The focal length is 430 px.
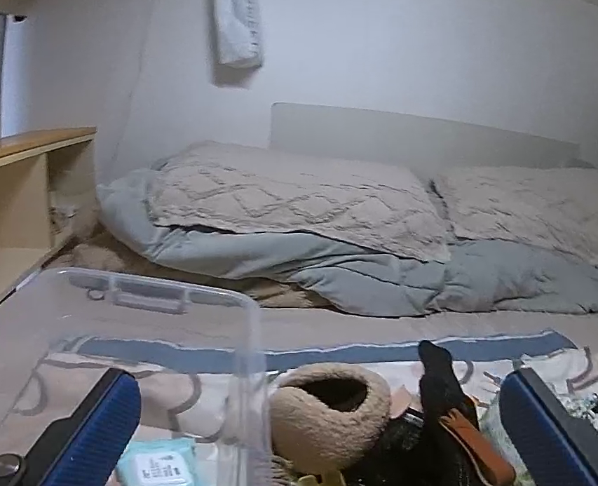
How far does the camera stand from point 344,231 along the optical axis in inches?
35.99

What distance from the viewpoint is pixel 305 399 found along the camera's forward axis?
0.450 m

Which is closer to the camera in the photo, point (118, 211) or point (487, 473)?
point (487, 473)

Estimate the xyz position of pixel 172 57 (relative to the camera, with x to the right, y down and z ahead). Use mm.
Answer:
(-382, -555, 1172)

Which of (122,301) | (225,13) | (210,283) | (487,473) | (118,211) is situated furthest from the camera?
(225,13)

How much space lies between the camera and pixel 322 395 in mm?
488

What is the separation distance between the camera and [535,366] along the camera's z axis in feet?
2.109

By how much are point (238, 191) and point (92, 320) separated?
0.518 m

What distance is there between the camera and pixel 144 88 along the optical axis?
1.192 meters

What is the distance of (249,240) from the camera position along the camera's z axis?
87.5 centimetres

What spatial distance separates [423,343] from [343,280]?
1.166 ft

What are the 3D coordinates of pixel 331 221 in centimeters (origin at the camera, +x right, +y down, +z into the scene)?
(6.9, -4.6, 92.1)

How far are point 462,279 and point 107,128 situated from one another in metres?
1.098

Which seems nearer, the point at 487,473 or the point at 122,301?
the point at 487,473

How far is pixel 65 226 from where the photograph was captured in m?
1.081

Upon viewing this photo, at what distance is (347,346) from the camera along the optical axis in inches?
29.11

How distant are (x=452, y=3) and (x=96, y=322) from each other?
134.1cm

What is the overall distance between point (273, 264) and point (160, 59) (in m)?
0.758

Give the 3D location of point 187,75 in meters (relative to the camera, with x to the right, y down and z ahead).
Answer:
(-0.336, -0.501, 1.194)

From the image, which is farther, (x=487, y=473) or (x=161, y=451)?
(x=161, y=451)

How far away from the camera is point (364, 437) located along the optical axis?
16.36 inches

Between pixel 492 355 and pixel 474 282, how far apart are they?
0.807ft

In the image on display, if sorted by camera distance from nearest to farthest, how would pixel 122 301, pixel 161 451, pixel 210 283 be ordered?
pixel 161 451 → pixel 122 301 → pixel 210 283
